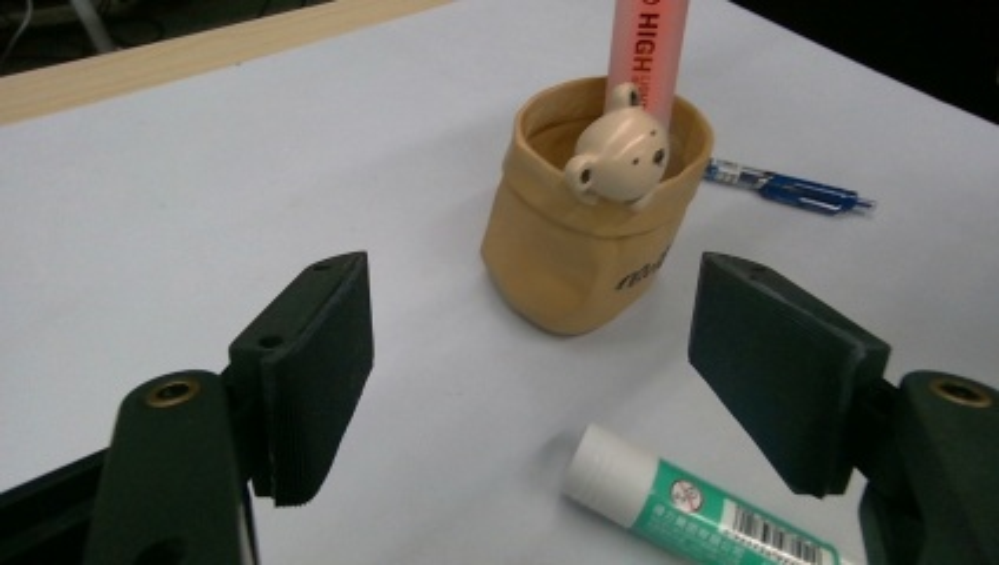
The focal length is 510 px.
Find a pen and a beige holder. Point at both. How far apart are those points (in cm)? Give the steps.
Pen: pixel (799, 194), depth ≈ 28.1 cm
Beige holder: pixel (573, 253), depth ≈ 18.2 cm
Gap in the image plane ≈ 14.5 cm
Depth gap = 28.1 − 18.2 = 9.9 cm
Straight-line distance = √(gap in the image plane² + depth gap²) = √(14.5² + 9.9²) = 17.6 cm
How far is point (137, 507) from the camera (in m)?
0.050
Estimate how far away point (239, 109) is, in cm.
30.4
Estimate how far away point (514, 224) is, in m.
0.195
